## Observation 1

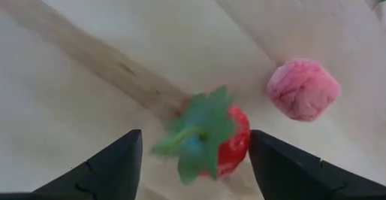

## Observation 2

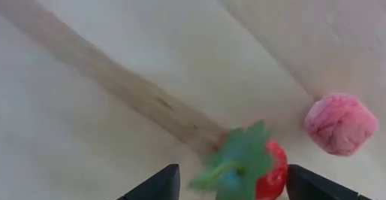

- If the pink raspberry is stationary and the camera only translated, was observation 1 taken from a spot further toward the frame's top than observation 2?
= no
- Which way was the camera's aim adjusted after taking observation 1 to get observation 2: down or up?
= up
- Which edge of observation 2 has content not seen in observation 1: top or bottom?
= top
